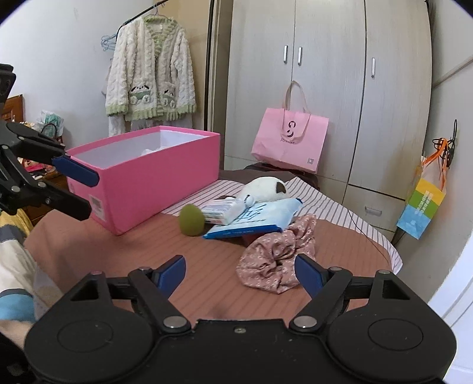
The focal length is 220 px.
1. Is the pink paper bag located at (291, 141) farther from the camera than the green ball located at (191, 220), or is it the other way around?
The pink paper bag sits farther back.
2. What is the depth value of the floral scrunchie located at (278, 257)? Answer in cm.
Its depth is about 25.2 cm.
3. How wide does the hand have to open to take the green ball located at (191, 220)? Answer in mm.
Somewhere near 39 mm.
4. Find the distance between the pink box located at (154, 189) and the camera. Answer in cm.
The camera is 34.4 cm from the pink box located at (154, 189).
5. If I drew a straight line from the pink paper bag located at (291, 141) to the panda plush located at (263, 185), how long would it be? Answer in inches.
The distance is about 26.3 in.
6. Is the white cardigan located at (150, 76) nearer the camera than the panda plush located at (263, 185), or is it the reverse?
The closer one is the panda plush.
